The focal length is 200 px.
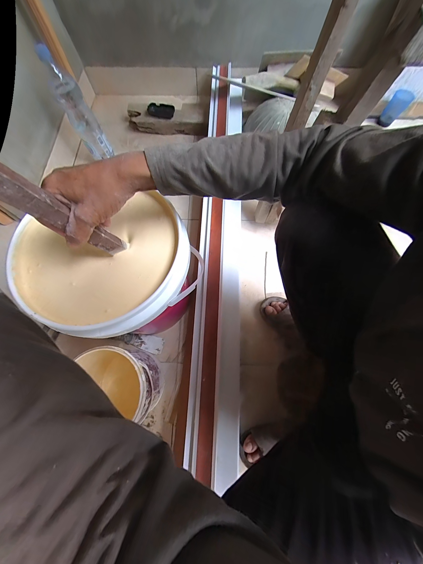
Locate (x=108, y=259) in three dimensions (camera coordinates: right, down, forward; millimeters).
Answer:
(-181, -39, 358)

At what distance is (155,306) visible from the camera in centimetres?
34.4

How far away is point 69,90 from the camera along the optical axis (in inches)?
23.41

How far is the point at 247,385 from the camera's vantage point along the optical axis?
0.569 m

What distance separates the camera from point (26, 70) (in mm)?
636

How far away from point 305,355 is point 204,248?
16.81 inches

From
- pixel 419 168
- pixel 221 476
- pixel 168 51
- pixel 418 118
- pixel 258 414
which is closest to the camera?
pixel 419 168

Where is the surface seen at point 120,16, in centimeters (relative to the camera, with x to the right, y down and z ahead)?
(-32.6, -95.0, 72.8)

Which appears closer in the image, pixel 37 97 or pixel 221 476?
pixel 221 476

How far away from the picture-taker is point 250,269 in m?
0.680

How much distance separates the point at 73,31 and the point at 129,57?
0.657 feet

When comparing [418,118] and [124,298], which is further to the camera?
[418,118]

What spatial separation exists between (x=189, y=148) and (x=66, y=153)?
855 millimetres

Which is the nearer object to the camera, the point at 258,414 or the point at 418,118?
the point at 258,414

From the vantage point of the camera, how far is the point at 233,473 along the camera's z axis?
1.517ft

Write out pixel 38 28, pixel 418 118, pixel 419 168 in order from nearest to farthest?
1. pixel 419 168
2. pixel 38 28
3. pixel 418 118

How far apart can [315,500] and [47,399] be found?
35.9 cm

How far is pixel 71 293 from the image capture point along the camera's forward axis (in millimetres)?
338

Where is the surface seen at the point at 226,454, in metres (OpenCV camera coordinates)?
(0.036, 0.407, 0.481)

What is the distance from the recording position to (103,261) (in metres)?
0.358

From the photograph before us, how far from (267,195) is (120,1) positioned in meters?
0.988

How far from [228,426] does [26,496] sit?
1.680ft

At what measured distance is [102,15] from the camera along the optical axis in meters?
0.738
